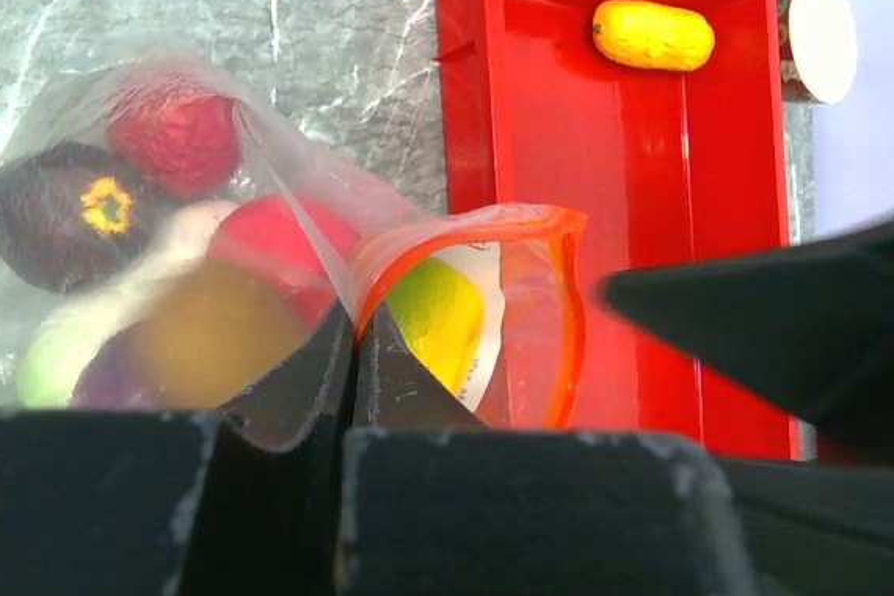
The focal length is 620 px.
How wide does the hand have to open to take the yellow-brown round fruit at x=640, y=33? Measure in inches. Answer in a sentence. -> The real width of the yellow-brown round fruit at x=640, y=33 is roughly 1.9 inches.
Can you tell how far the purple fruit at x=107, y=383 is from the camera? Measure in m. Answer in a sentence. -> The purple fruit at x=107, y=383 appears at a camera distance of 0.227 meters.
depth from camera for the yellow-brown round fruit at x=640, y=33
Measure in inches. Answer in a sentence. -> The camera is separated from the yellow-brown round fruit at x=640, y=33 by 18.0 inches.
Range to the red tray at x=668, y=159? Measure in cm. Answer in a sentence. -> The red tray at x=668, y=159 is at a depth of 52.8 centimeters.
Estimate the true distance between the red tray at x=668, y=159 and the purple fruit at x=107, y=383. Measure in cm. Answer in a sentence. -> The vector from the red tray at x=668, y=159 to the purple fruit at x=107, y=383 has a length of 47.4 centimeters.
